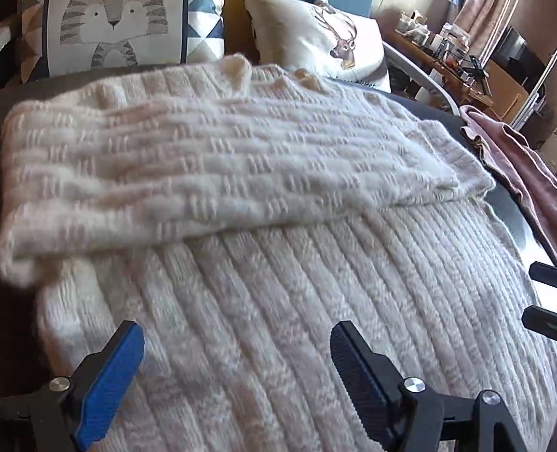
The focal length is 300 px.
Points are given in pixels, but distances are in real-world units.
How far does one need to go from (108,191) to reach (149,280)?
53 mm

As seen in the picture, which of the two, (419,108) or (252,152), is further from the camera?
(419,108)

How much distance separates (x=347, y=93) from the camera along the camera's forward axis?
0.331m

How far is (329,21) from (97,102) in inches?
30.58

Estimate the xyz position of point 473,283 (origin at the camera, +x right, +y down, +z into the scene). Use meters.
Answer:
(0.164, 0.044, 0.203)

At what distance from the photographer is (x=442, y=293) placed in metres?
0.182

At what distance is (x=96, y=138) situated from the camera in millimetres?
152

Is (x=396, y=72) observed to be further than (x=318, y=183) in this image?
Yes

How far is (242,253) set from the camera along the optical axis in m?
0.150

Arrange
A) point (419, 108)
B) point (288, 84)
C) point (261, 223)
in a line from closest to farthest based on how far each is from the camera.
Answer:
point (261, 223) → point (288, 84) → point (419, 108)

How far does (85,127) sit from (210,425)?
0.188 metres

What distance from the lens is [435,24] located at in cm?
119.6

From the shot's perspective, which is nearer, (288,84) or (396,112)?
(288,84)

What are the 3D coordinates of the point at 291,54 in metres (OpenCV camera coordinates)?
(0.045, -0.439, 0.667)

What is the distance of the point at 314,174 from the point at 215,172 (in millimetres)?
61

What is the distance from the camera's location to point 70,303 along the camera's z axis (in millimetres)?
103

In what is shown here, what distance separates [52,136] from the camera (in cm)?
14.0

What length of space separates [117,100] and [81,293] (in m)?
0.151

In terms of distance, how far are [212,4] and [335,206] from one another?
0.669m

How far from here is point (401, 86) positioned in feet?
5.040

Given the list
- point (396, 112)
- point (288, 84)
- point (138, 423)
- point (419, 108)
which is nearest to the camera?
point (138, 423)

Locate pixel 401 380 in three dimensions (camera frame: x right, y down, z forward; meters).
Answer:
(0.038, 0.045, 0.074)

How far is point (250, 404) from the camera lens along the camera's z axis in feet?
0.359
